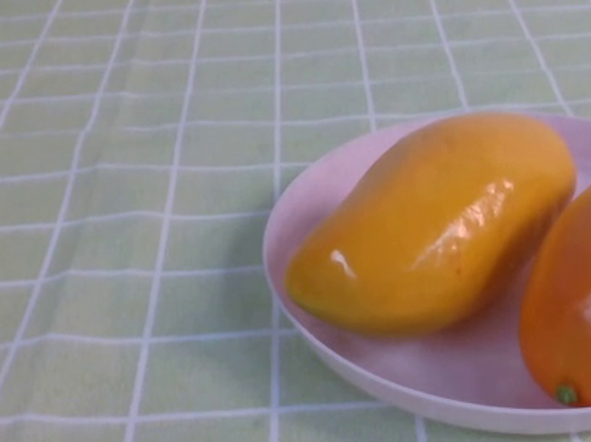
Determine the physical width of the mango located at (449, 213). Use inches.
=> 2.5
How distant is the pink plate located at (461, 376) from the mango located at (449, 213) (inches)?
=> 2.1
